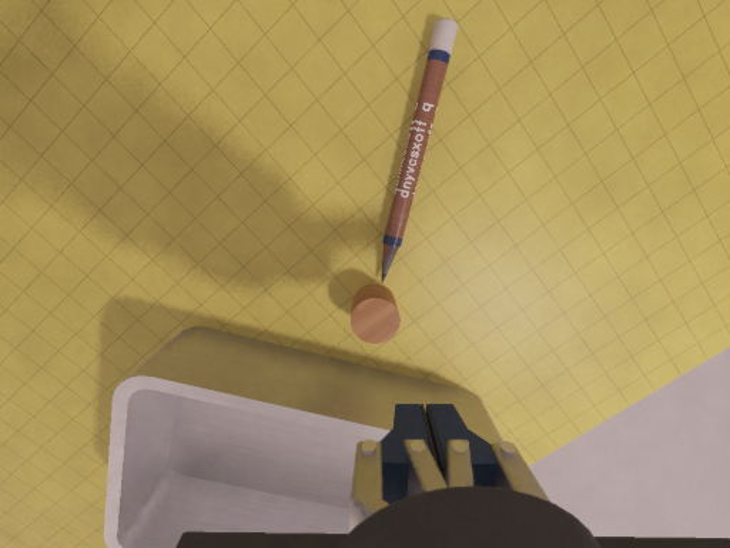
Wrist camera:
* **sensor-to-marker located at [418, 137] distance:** 168 mm
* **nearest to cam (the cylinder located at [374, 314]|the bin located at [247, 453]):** The cylinder
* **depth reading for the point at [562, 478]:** 1415 mm
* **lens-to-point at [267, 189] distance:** 186 mm
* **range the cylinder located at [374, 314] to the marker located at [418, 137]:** 100 mm
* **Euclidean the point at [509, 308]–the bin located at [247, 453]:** 218 mm
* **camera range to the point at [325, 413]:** 167 mm
